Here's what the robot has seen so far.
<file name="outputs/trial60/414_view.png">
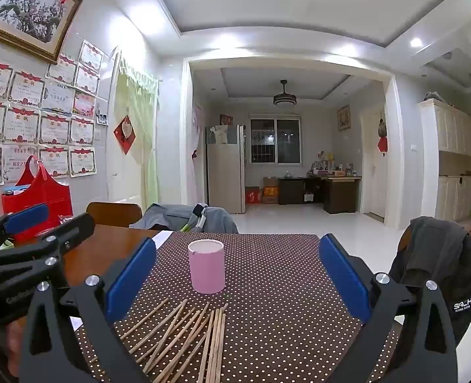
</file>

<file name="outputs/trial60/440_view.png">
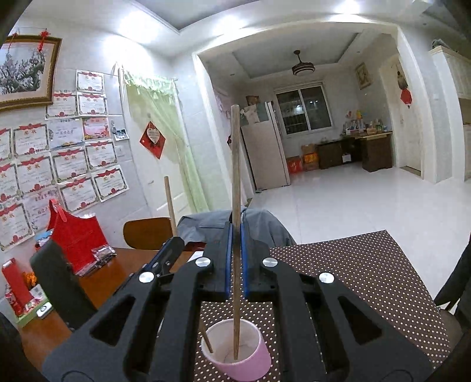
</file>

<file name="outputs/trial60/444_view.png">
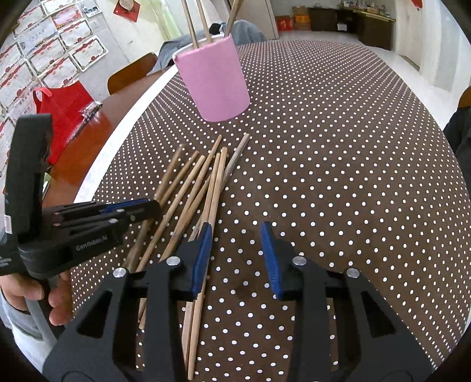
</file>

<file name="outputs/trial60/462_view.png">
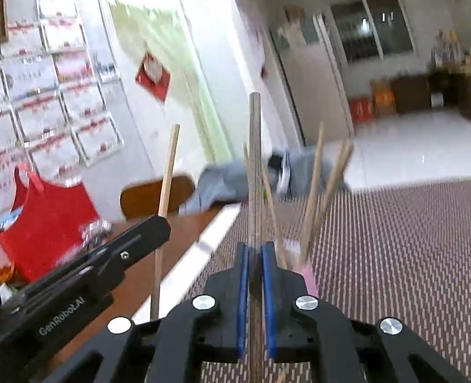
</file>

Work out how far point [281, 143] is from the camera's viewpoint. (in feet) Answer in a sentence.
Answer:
Its depth is about 8.7 feet.
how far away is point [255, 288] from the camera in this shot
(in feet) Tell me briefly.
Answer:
Approximately 0.4 feet.
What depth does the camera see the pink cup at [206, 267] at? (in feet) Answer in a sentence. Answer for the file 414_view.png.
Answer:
The camera is 1.3 feet from the pink cup at [206, 267].
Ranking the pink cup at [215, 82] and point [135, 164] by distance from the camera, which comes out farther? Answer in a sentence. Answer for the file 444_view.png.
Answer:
I think point [135, 164].
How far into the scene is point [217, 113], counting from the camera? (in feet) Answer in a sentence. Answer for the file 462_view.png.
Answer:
Point [217, 113] sits about 7.6 feet away.
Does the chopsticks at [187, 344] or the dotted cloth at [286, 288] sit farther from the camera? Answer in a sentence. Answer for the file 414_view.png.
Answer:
The dotted cloth is deeper.
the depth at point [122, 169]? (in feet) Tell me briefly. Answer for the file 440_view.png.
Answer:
Maybe 3.9 feet.
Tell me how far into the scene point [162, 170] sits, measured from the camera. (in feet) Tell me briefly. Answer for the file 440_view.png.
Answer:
Looks like 5.9 feet.
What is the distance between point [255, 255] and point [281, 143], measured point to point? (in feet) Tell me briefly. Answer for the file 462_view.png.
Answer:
Around 8.6 feet, point to point.
